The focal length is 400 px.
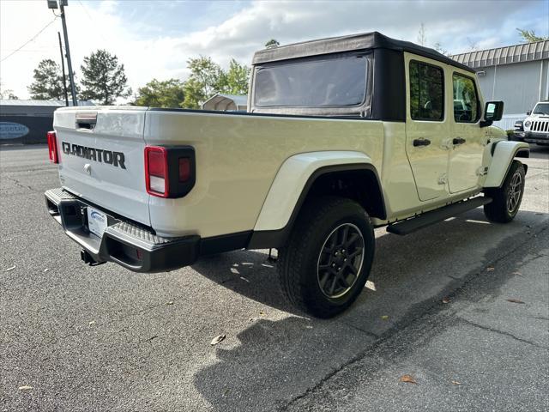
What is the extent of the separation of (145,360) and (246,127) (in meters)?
1.58

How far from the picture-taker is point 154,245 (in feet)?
7.01

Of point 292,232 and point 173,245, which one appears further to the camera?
point 292,232

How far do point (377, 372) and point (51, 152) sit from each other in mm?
3183

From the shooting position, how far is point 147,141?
6.93 ft

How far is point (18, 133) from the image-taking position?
2459 centimetres

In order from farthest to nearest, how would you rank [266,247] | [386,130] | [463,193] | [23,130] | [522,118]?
[23,130], [522,118], [463,193], [386,130], [266,247]

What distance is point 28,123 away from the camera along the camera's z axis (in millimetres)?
24953

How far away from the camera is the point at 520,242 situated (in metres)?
4.90

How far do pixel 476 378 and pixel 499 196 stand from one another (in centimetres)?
380

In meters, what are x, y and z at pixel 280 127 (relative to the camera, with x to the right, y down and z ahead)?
(0.04, -0.48, 2.44)

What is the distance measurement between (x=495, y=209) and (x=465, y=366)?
12.2ft

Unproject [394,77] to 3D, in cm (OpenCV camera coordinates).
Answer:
(100, -107, 337)

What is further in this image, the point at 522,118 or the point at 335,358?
the point at 522,118

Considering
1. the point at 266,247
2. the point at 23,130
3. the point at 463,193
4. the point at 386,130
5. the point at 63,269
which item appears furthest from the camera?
the point at 23,130

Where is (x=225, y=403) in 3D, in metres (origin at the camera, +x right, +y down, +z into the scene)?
(-0.26, 1.06, 2.15)

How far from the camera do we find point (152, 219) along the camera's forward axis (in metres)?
2.23

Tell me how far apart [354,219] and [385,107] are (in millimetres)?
993

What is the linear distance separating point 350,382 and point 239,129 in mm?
1573

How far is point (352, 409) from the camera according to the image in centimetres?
210

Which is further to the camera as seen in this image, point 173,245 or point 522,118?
point 522,118

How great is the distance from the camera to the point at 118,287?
3.59 meters

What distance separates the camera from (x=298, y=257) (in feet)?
8.92
